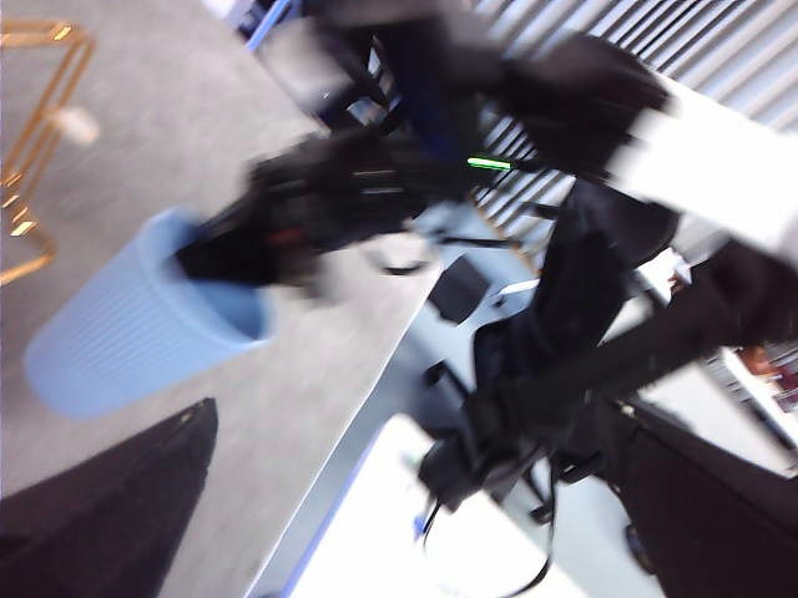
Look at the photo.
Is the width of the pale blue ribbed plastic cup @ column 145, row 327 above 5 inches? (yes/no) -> no
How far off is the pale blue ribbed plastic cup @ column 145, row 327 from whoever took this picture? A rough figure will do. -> Its depth is about 28 centimeters.
